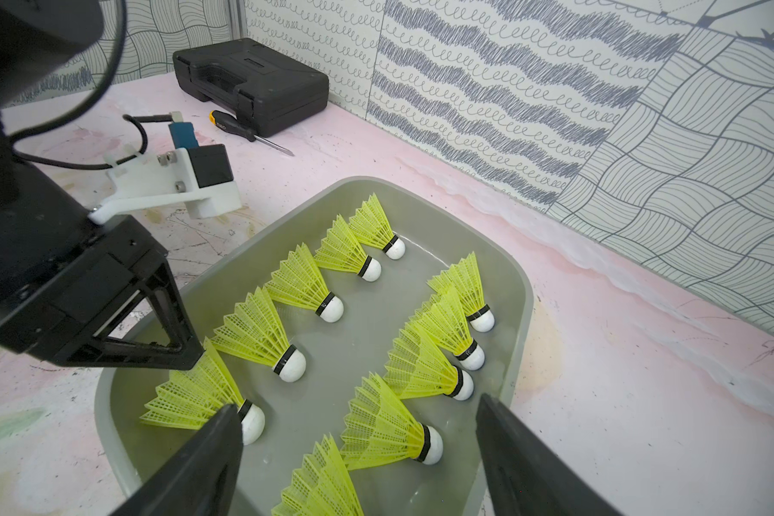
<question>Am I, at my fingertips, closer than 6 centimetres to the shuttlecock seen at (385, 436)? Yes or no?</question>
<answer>No.</answer>
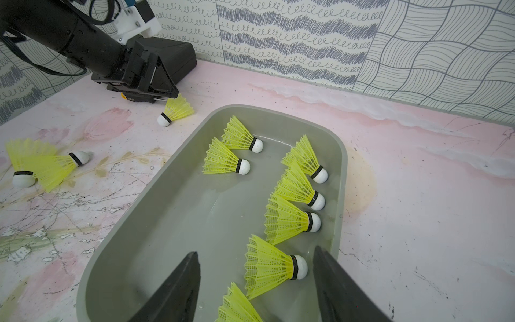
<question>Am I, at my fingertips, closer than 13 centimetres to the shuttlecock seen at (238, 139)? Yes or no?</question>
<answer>No.</answer>
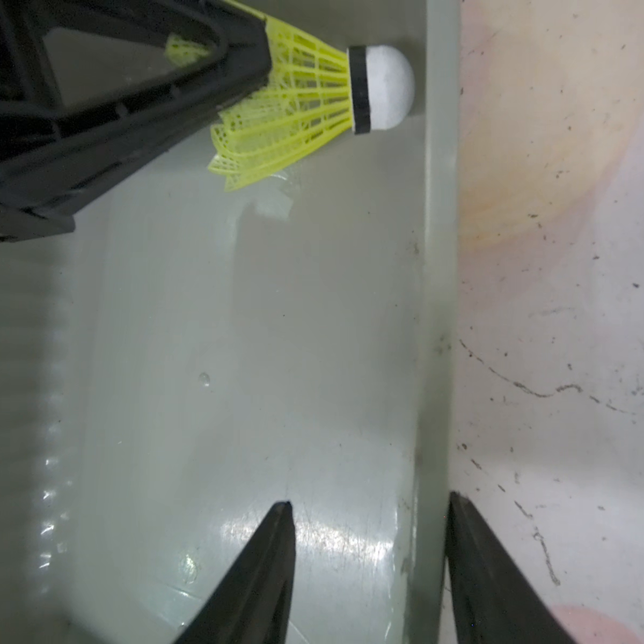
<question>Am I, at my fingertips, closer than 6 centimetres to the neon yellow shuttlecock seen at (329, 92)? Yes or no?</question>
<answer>No.</answer>
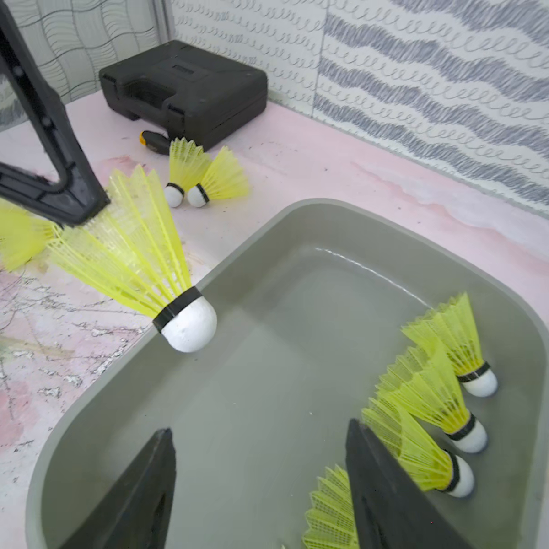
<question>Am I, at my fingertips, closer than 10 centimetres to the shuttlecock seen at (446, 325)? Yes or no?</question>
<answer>No.</answer>
